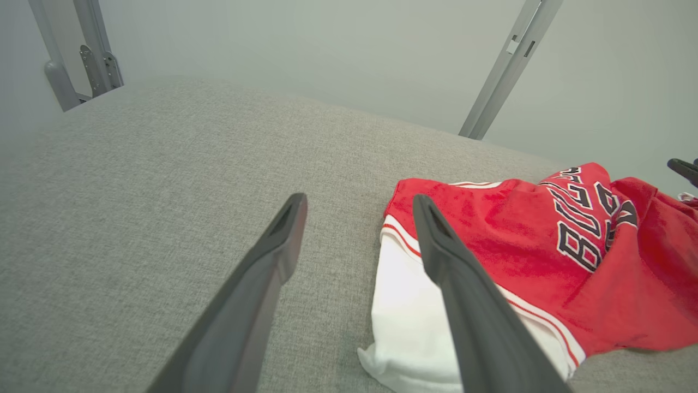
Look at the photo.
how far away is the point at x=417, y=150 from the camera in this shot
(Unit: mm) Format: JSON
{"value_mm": 338}
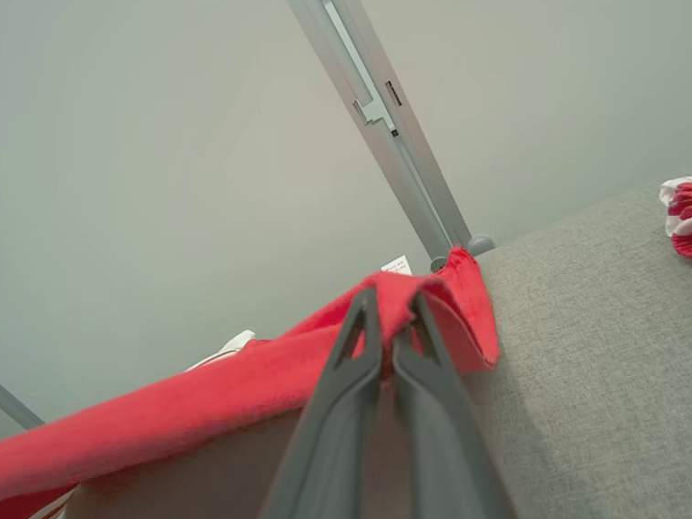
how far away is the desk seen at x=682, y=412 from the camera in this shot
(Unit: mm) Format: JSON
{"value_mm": 179}
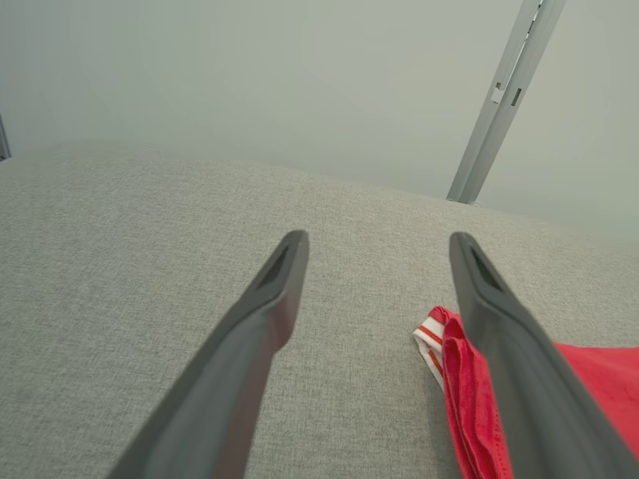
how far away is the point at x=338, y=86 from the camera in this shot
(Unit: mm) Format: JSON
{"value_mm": 674}
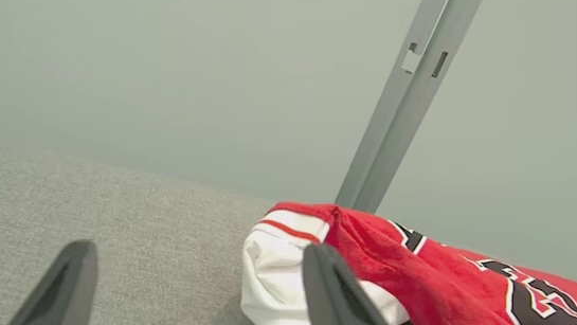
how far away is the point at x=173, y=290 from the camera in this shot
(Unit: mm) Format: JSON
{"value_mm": 302}
